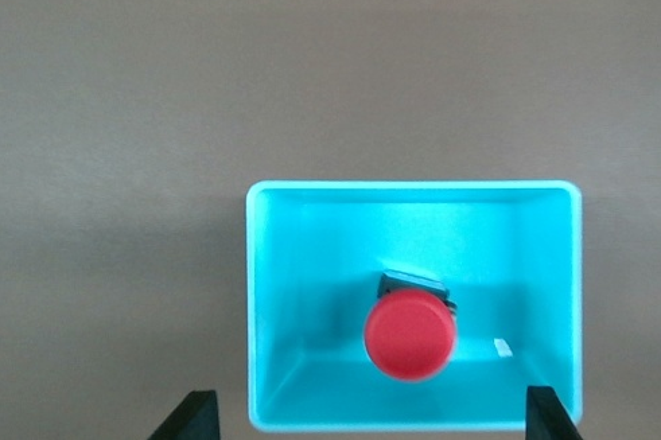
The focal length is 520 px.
Question: The gripper should back off from the red button located at (412, 335); which way should it move sideways?
Answer: left

Question: Horizontally in the frame, is the cyan bin located at (412, 193) to the right or left of the hand?
Answer: right

Question: In the displayed image, does the red button located at (412, 335) lie down or up relative to the cyan bin located at (412, 193)?
Answer: down

